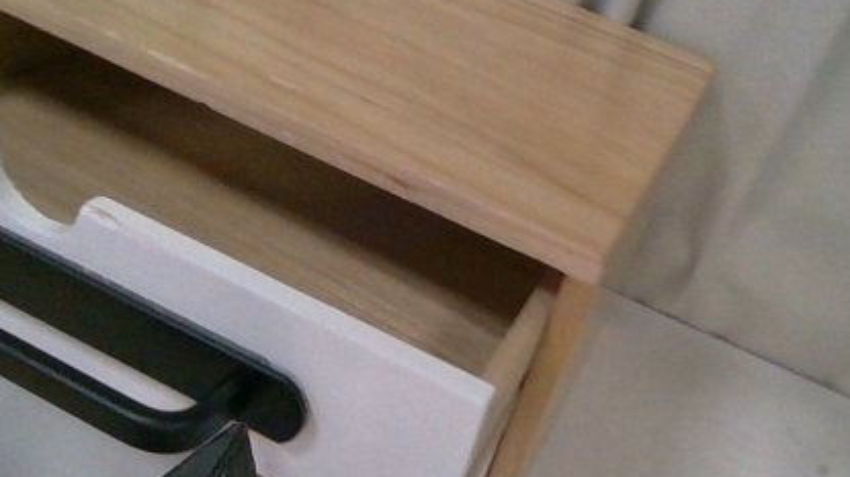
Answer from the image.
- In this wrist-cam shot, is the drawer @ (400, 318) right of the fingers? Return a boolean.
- False
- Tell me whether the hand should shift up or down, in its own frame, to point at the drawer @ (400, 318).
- Move down.
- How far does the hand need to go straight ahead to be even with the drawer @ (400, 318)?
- Estimated 8.7 in.
